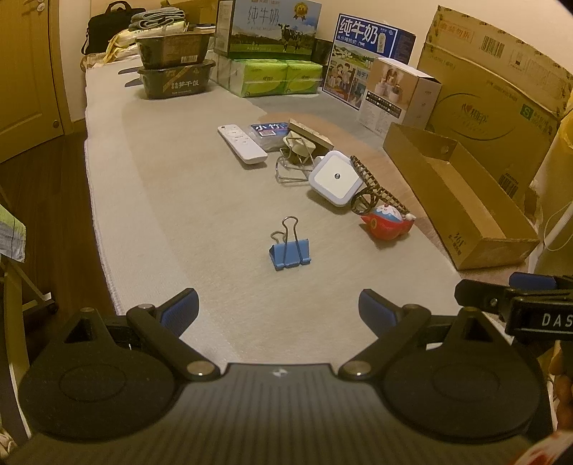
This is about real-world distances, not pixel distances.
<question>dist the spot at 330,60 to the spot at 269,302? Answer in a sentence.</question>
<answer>The segment joining the spot at 330,60 and the spot at 269,302 has a length of 78.4 cm.</answer>
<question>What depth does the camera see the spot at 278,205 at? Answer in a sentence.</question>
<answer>The spot at 278,205 appears at a camera distance of 35.2 cm.</answer>
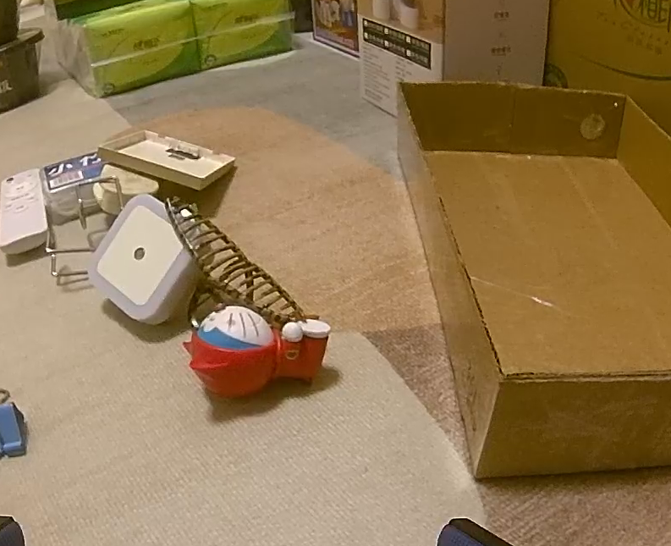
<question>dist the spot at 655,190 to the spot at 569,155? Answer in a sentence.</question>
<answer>The segment joining the spot at 655,190 and the spot at 569,155 has a length of 9.1 cm.</answer>
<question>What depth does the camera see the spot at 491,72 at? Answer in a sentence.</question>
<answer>The spot at 491,72 appears at a camera distance of 55.0 cm.</answer>
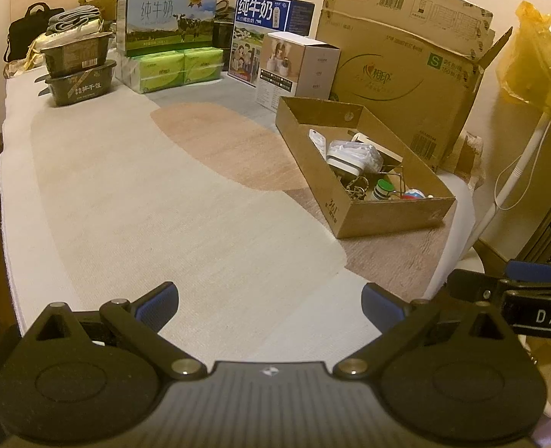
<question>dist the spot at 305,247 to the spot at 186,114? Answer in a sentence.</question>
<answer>The segment joining the spot at 305,247 and the spot at 186,114 has a length of 41.1 cm.</answer>
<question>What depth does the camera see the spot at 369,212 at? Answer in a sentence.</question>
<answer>The spot at 369,212 appears at a camera distance of 35.5 cm.</answer>
